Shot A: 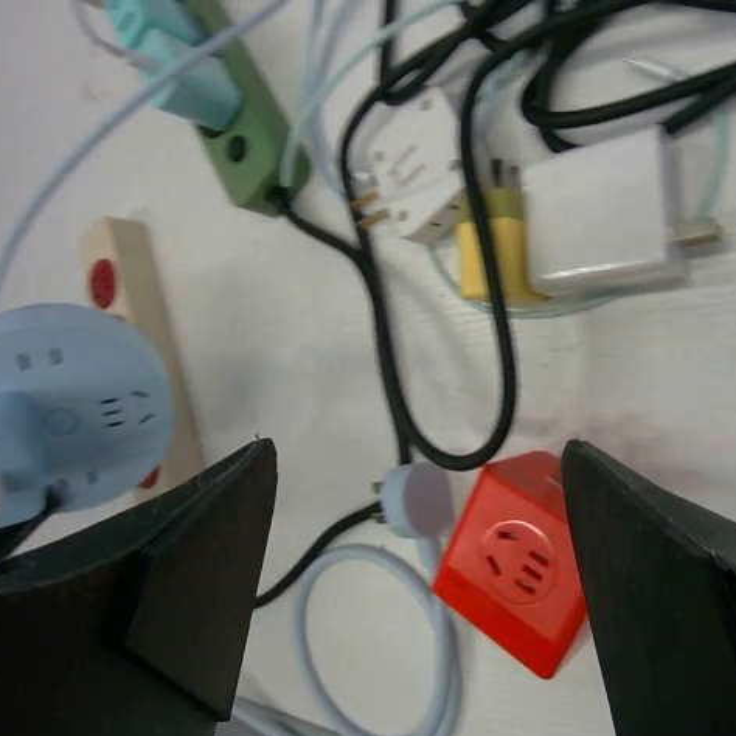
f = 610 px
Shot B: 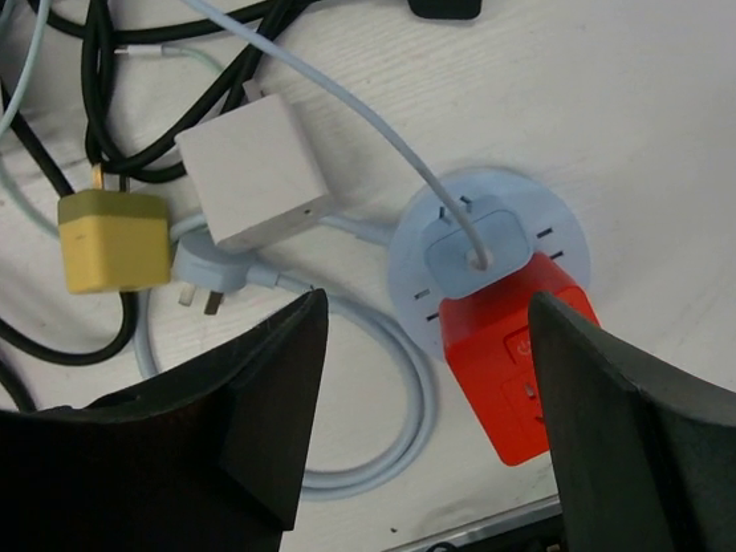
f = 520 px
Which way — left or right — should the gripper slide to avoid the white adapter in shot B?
right
